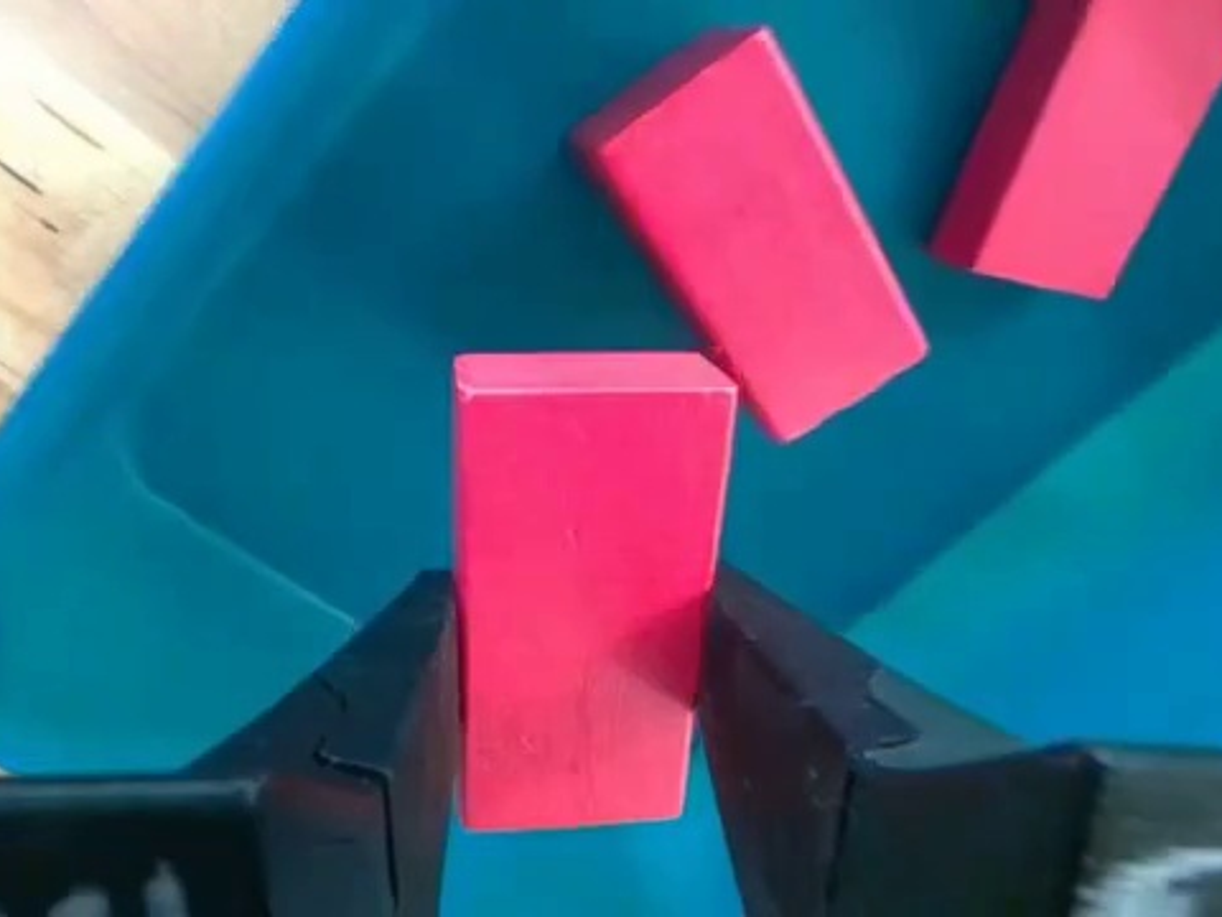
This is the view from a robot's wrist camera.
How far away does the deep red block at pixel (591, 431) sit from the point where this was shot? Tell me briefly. About 84 millimeters from the camera.
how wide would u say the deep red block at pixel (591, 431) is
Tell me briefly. Somewhere near 28 millimeters.
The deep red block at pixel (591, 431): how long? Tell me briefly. 58 millimeters end to end.
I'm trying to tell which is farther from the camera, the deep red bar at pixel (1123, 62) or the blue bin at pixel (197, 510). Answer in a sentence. My answer is the blue bin.
